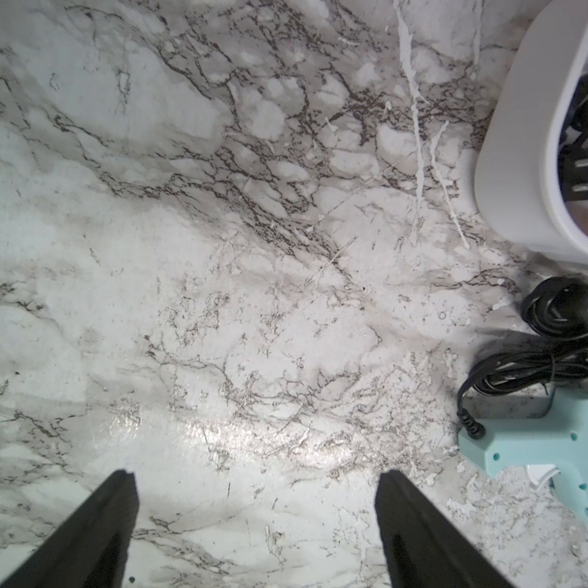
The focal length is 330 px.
<question>Approach-axis distance from fingertips to the teal hot melt glue gun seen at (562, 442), please. Use inches.</question>
<answer>Estimated 3.7 inches.</answer>
<question>To center the gripper on the teal hot melt glue gun, go left or right?</question>
<answer>Going by the photo, right.</answer>
